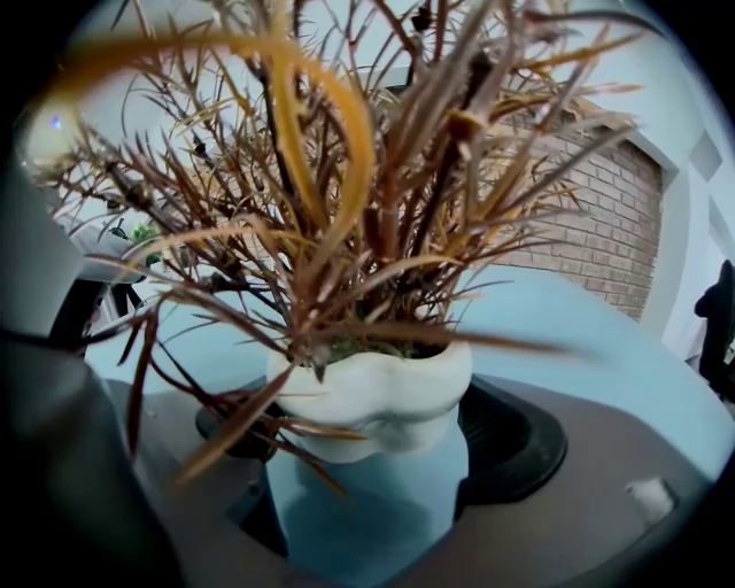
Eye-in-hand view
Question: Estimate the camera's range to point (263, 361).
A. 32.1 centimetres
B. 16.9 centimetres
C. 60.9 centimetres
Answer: B.

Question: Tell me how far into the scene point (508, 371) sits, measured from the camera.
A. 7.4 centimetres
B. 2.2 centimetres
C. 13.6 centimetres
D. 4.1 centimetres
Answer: C.

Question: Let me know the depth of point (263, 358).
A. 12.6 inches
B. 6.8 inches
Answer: B.

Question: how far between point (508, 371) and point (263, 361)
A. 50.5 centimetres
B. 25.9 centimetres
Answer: B.

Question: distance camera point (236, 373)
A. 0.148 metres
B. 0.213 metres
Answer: A.

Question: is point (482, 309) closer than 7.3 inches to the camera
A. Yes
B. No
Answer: B.

